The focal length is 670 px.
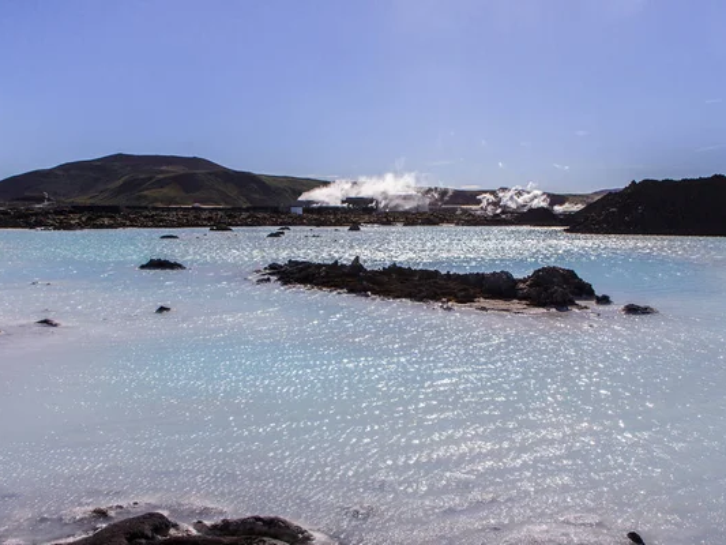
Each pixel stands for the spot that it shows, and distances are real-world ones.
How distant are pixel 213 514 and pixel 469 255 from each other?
3708 cm

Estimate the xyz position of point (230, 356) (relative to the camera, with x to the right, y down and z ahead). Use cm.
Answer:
(-275, 175, 1399)

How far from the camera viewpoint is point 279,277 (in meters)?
28.2

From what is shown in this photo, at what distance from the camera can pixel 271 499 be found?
7259mm

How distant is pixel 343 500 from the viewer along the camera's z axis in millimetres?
7214

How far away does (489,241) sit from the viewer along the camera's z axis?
186 ft

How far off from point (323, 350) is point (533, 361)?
442 centimetres

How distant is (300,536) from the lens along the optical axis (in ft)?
20.6

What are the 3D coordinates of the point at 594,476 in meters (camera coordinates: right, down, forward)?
(2.74, 2.41, 7.82)

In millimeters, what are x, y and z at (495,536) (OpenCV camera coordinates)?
(1282, 2559, 6448)

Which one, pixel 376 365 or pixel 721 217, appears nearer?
pixel 376 365

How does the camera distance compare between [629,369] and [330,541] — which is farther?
[629,369]

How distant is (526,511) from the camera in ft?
22.8

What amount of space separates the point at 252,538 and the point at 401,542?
1414 mm

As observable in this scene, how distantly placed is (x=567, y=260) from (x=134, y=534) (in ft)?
117

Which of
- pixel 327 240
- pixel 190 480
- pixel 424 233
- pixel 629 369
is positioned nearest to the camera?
pixel 190 480

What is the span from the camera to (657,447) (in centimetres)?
868

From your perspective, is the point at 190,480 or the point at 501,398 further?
the point at 501,398

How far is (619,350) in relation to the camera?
47.5 ft

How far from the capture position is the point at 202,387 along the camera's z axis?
11.5 meters

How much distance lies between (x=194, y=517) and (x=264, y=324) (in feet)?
36.3

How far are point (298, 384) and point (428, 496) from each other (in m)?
4.74

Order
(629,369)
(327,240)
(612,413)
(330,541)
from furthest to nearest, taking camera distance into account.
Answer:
(327,240), (629,369), (612,413), (330,541)
